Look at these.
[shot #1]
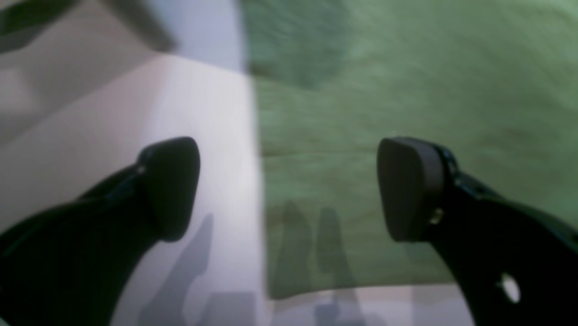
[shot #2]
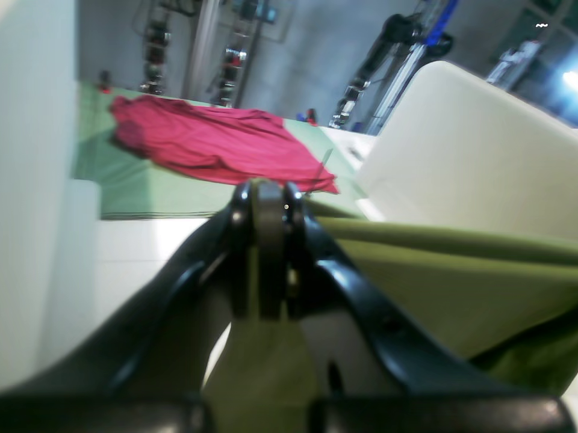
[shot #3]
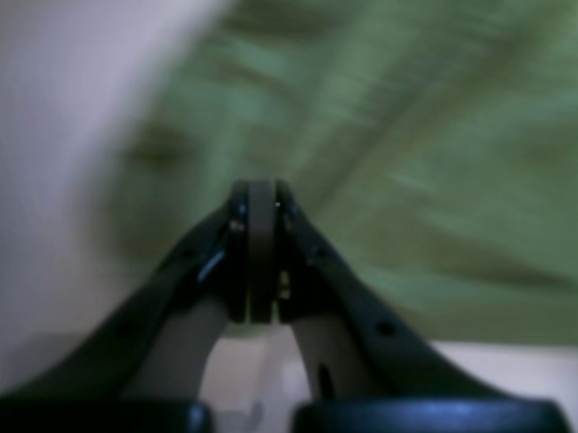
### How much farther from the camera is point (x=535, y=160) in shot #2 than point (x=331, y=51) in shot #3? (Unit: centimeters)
53.5 cm

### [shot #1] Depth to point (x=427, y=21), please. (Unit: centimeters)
21.3 cm

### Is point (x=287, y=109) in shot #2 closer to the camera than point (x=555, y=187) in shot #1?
Nope

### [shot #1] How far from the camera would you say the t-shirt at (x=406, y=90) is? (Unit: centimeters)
20.1 cm

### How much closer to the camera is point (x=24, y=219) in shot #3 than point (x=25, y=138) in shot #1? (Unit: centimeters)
7.5 cm

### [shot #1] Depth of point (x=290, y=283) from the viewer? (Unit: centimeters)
18.4 cm

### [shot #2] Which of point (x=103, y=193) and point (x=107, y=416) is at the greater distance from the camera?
Point (x=103, y=193)

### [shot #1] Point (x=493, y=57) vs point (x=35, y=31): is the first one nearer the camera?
Yep

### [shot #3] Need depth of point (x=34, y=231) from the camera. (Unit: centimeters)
18.8 cm

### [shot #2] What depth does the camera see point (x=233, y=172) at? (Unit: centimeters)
96.4 cm

